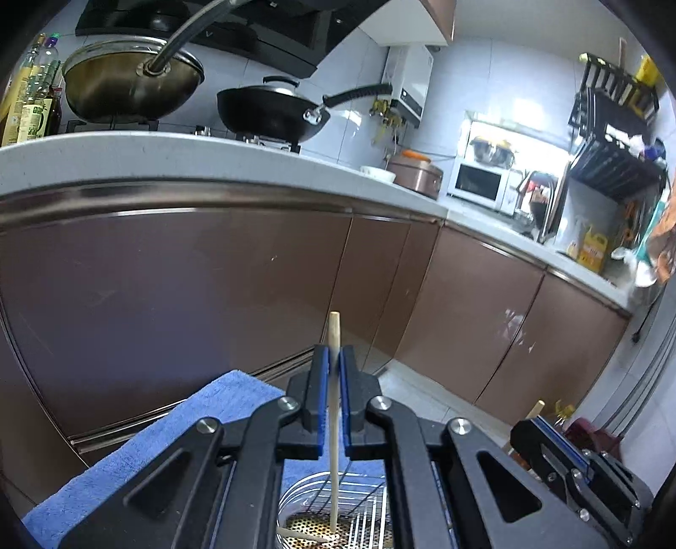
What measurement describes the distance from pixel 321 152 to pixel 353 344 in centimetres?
83.2

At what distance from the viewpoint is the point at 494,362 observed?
85.2 centimetres

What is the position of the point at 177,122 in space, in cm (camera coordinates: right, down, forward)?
(-47.3, -48.9, 56.0)

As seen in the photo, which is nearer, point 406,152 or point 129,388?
point 129,388

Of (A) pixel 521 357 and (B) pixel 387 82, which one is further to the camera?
(B) pixel 387 82

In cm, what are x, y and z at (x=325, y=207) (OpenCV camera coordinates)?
(-1.5, -12.6, 41.3)

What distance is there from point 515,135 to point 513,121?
0.09 m

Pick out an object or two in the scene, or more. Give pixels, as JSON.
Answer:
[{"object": "upright wooden chopstick", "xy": [334, 444]}, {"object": "white counter", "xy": [127, 156]}, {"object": "blue towel", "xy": [130, 446]}, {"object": "clear utensil holder", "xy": [304, 494]}]

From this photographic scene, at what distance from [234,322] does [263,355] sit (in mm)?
114

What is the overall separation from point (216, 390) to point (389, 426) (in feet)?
1.16

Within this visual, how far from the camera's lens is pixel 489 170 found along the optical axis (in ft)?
3.81

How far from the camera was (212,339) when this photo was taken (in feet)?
1.13

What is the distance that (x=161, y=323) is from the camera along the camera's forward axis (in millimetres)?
269

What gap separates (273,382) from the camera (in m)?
0.49

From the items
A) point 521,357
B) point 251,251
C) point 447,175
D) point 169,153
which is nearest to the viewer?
point 169,153

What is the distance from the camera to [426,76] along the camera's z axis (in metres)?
1.12

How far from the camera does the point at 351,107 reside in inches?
41.18

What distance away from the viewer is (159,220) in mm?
222
